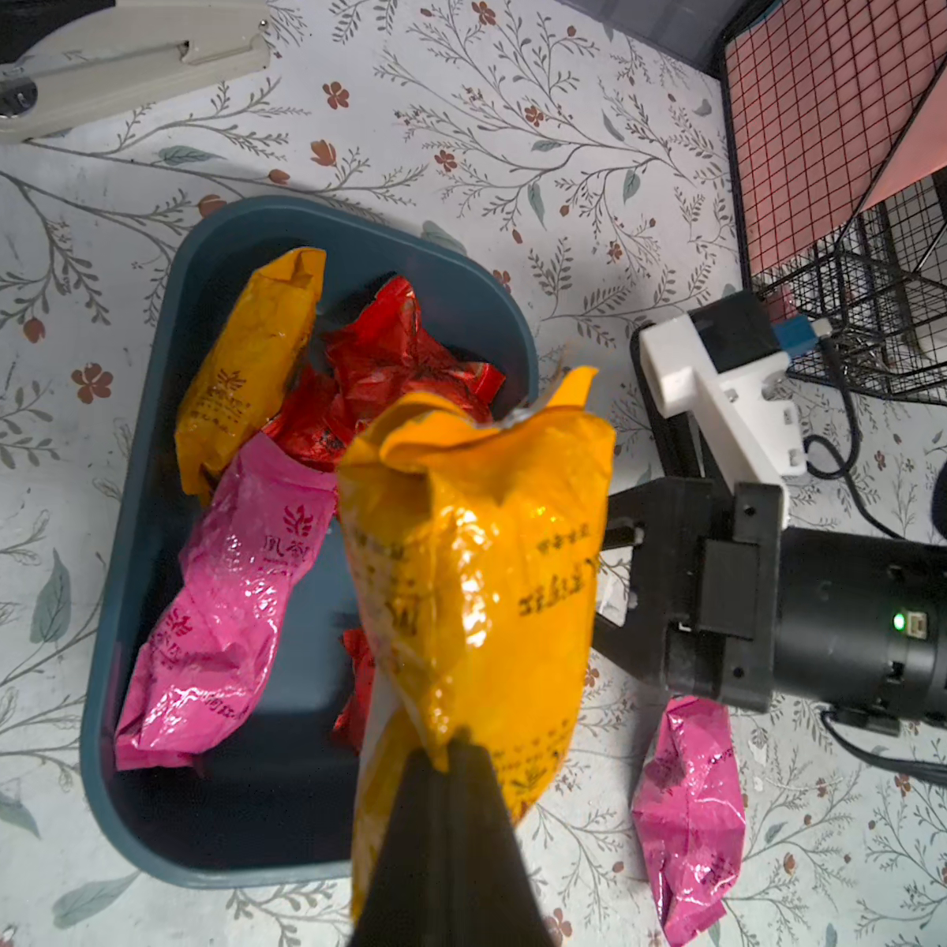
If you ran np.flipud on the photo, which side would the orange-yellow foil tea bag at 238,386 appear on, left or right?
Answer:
Left
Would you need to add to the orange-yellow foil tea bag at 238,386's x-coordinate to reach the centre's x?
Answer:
Yes
